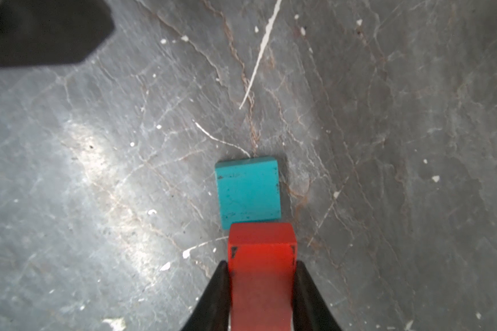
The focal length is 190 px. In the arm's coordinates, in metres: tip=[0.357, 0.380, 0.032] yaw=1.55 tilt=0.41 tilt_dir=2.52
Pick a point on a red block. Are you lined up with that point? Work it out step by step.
Red block: pixel (261, 252)
Going straight down, the gripper lands at: (265, 269)
Gap right in the picture ≈ -0.004 m
Gap up in the picture ≈ 0.015 m
Picture right, in the arm's axes = (cos(yaw), sin(yaw)) = (cos(1.55), sin(1.55)) = (0.021, 1.000)
Picture up, in the arm's axes = (-sin(yaw), cos(yaw)) = (-1.000, 0.021)
Move = gap right × picture right + gap up × picture up = -0.004 × (0.021, 1.000) + 0.015 × (-1.000, 0.021) = (-0.015, -0.004) m
New position = tip + move = (0.357, 0.380) + (-0.015, -0.004) = (0.342, 0.376) m
Distance to move = √((-0.015)² + (-0.004)²) = 0.016 m
Lined up (within 0.02 m)? 0.016 < 0.02, so yes
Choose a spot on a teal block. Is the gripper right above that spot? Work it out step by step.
Teal block: pixel (248, 192)
Going straight down, the gripper lands at: (265, 269)
Gap right in the picture ≈ -0.008 m
Gap up in the picture ≈ 0.036 m
Picture right, in the arm's axes = (cos(yaw), sin(yaw)) = (cos(1.55), sin(1.55)) = (0.021, 1.000)
Picture up, in the arm's axes = (-sin(yaw), cos(yaw)) = (-1.000, 0.021)
Move = gap right × picture right + gap up × picture up = -0.008 × (0.021, 1.000) + 0.036 × (-1.000, 0.021) = (-0.036, -0.007) m
New position = tip + move = (0.357, 0.380) + (-0.036, -0.007) = (0.321, 0.373) m
Distance to move = √((-0.036)² + (-0.007)²) = 0.037 m
Lined up (within 0.02 m)? 0.037 ≥ 0.02, so no
